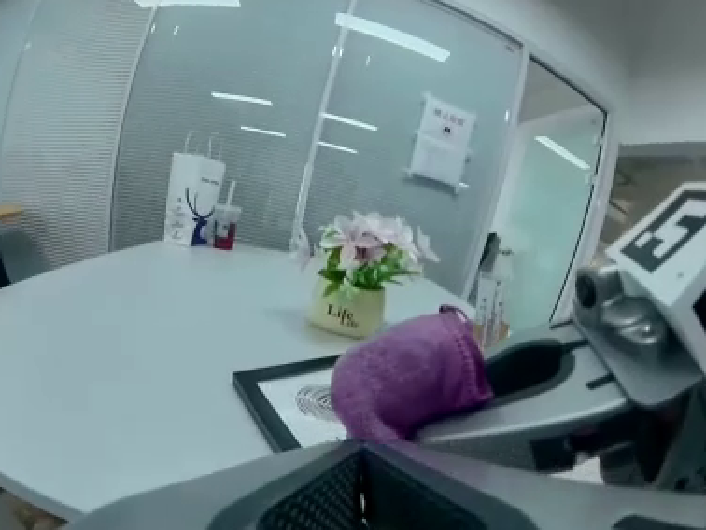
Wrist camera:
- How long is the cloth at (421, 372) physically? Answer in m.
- 0.077 metres
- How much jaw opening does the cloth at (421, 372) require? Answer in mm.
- 51 millimetres
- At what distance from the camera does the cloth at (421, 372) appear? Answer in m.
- 0.128 metres
